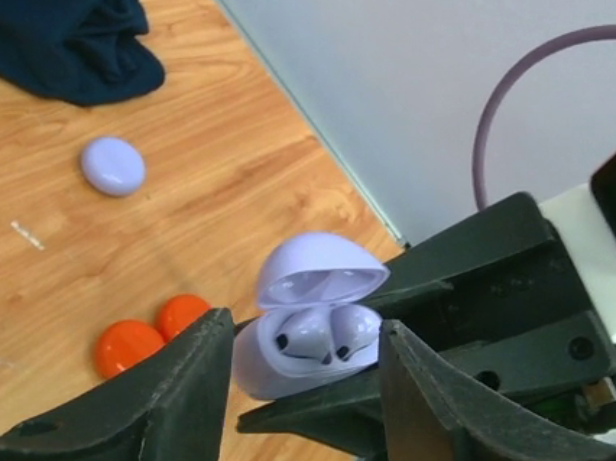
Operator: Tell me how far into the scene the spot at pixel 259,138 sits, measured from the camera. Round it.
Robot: Approximately 60 cm
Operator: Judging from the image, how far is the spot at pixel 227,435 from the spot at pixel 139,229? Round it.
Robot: Approximately 17 cm
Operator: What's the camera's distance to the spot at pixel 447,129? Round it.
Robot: Approximately 70 cm
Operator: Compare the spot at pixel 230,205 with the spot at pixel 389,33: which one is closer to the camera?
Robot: The spot at pixel 230,205
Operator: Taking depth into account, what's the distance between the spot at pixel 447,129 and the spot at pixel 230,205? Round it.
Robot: Approximately 32 cm
